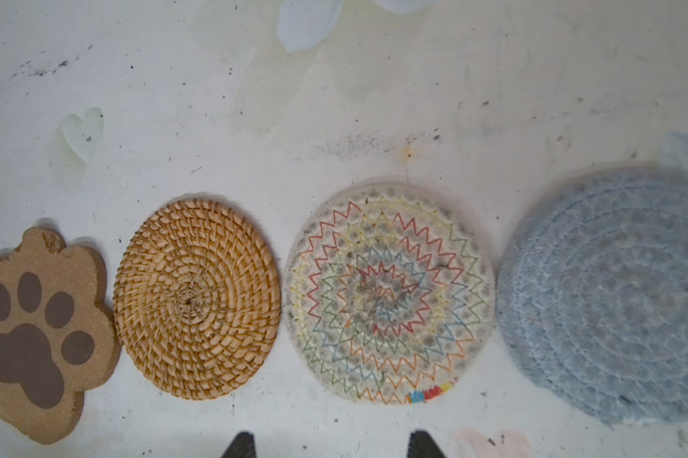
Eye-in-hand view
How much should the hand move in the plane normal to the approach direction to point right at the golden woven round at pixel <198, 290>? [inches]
2.9 inches to the left, 1.0 inches down.
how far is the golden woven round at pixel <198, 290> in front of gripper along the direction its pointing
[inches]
4.4 inches.
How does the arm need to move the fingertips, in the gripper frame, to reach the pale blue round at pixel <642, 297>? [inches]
5.4 inches to the right, 0.0 inches up, 2.6 inches forward.
